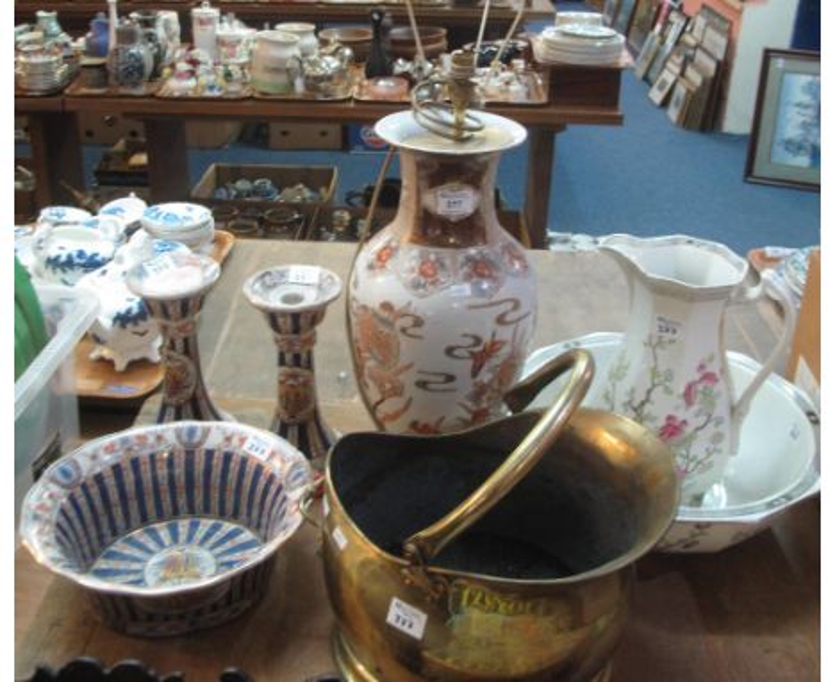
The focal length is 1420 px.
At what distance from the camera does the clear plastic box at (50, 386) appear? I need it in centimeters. around 166.6 centimeters
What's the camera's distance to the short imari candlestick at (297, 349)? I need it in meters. around 1.556 meters
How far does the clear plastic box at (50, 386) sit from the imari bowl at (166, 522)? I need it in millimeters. around 248 millimeters
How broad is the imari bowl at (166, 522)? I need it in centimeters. around 29.6 centimeters
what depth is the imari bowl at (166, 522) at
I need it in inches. around 60.7 inches
